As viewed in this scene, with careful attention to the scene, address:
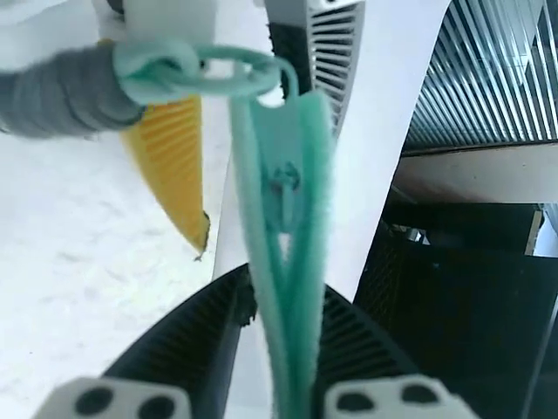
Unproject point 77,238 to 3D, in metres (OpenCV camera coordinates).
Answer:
(-0.157, 0.021, 0.293)

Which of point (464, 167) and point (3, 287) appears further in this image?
point (464, 167)

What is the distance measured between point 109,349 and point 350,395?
1.002 ft

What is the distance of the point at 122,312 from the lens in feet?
1.073

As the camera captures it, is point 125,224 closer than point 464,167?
Yes

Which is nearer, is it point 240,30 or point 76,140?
point 76,140

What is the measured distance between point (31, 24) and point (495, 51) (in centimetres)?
83.2

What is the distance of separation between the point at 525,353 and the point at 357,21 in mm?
645

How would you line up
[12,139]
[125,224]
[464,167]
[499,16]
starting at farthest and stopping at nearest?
[464,167]
[499,16]
[125,224]
[12,139]

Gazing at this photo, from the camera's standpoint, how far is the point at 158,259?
34.3 centimetres

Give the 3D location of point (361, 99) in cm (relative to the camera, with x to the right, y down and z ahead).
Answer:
(9.6, -14.4, 51.7)

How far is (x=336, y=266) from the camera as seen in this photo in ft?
1.747

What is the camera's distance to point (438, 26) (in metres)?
0.629

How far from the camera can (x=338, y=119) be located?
0.144 m

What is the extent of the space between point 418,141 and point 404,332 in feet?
1.982

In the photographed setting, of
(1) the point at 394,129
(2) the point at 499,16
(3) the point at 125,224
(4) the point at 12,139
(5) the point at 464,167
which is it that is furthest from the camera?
(5) the point at 464,167

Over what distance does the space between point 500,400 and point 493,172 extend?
0.701 m

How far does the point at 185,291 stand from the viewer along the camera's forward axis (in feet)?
1.206

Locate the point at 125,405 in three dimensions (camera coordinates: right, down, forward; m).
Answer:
(-0.028, 0.034, 0.068)

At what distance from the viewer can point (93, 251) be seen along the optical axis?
0.995ft

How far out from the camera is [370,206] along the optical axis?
1.870 feet

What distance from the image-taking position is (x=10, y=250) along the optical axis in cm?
26.4

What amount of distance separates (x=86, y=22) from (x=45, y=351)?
0.780ft
